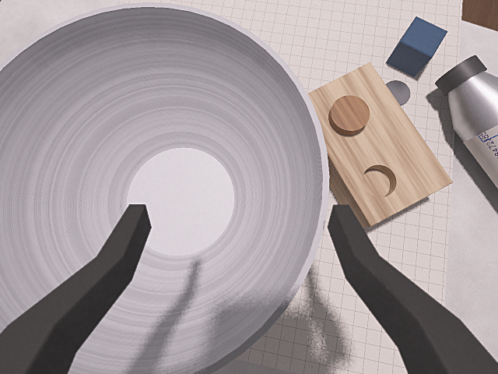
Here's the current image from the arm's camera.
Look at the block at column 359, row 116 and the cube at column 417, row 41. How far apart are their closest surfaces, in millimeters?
Around 36 mm

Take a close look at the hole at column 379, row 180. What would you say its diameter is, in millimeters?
Around 23 mm

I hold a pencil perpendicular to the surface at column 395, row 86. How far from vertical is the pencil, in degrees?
Around 0 degrees

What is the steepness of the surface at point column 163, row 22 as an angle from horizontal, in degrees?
Around 84 degrees

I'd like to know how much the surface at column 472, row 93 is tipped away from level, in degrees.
Around 48 degrees

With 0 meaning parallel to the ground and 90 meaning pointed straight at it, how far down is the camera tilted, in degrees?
Around 79 degrees

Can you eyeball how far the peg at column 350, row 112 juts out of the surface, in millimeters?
Around 8 mm

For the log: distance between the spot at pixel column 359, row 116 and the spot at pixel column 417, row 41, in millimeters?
Around 90 mm

